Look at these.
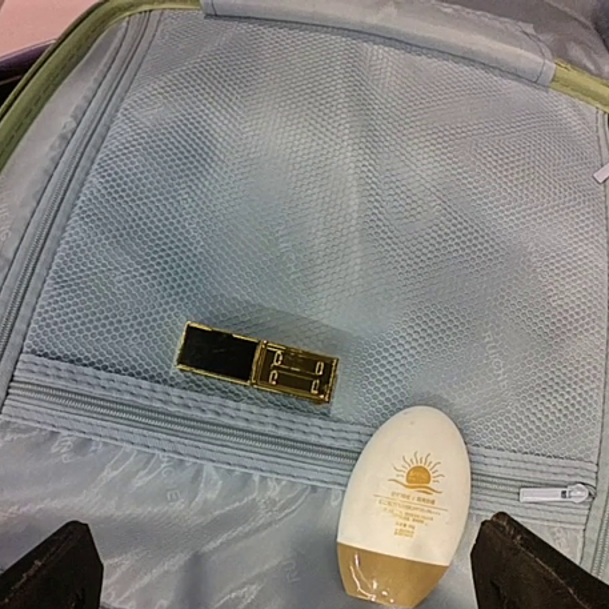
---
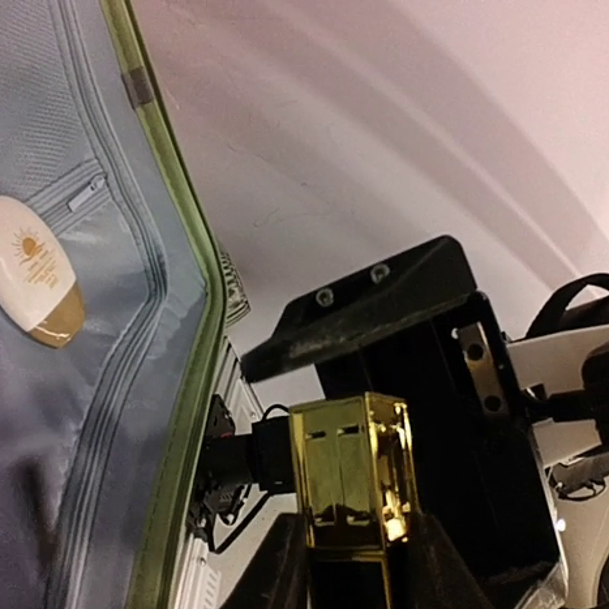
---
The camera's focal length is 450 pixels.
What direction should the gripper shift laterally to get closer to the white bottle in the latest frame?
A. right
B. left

B.

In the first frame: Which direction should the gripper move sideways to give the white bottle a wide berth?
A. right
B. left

B.

